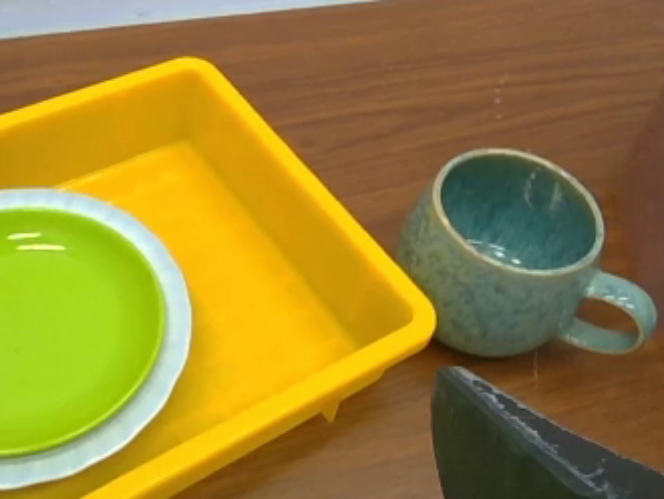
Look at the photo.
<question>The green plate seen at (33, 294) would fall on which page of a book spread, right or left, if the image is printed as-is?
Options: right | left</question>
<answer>left</answer>
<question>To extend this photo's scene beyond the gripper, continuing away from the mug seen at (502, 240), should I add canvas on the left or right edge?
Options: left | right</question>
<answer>left</answer>
